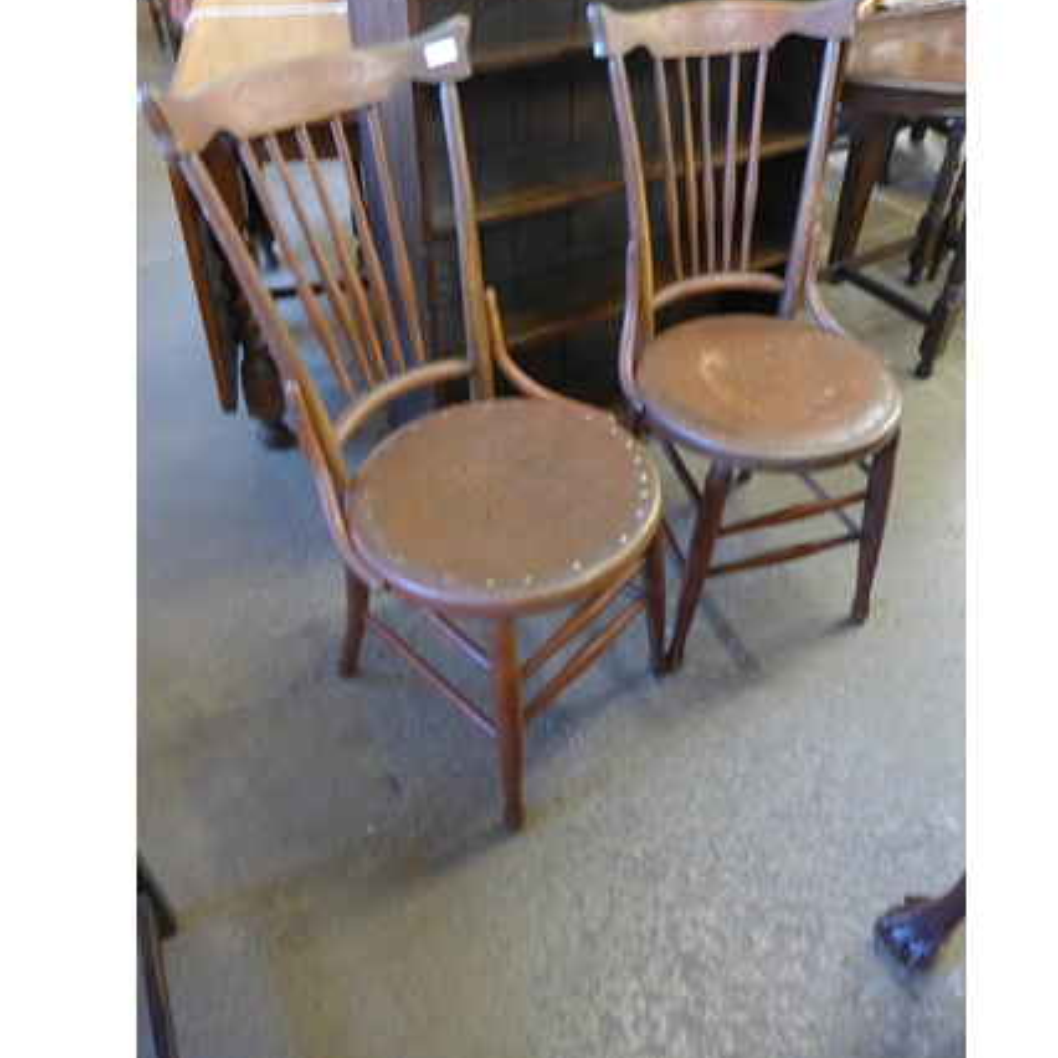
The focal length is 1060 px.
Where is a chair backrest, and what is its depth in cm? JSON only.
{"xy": [334, 224], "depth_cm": 126.9}
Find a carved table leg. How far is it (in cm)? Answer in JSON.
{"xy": [242, 314], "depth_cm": 170.8}
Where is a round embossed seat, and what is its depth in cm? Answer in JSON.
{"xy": [505, 505], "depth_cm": 124.5}
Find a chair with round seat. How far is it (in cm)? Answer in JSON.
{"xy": [448, 470], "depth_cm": 129.5}
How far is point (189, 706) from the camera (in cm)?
153.1
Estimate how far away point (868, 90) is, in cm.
186.7
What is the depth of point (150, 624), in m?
1.647
